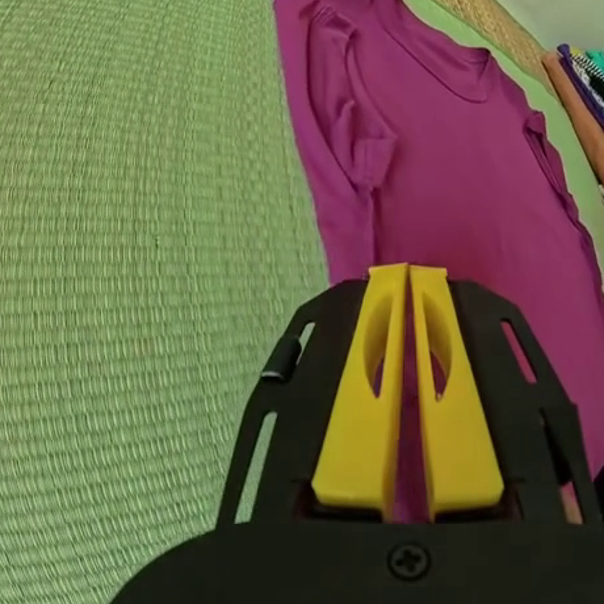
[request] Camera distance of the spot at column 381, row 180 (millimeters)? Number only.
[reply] 339
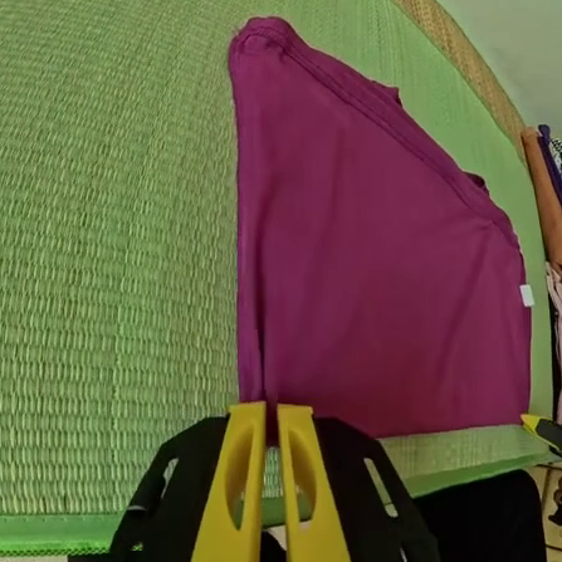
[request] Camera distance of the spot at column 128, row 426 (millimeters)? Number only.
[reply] 206
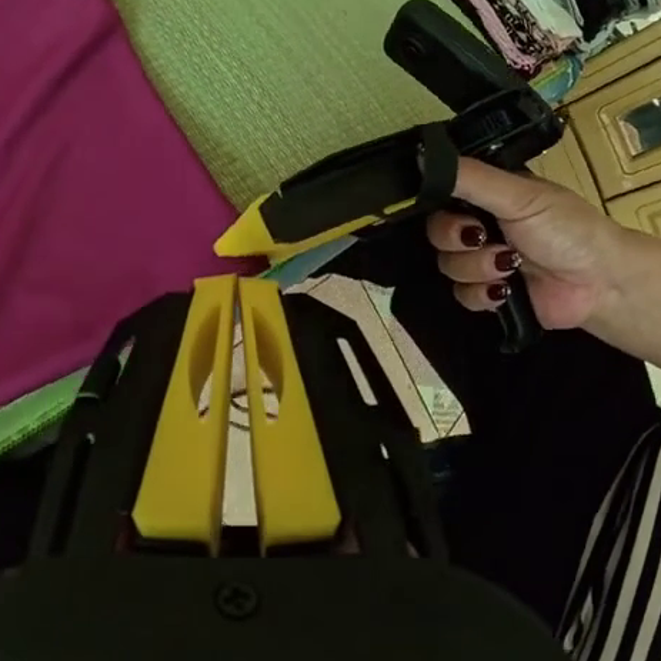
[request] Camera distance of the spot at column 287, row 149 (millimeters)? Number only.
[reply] 421
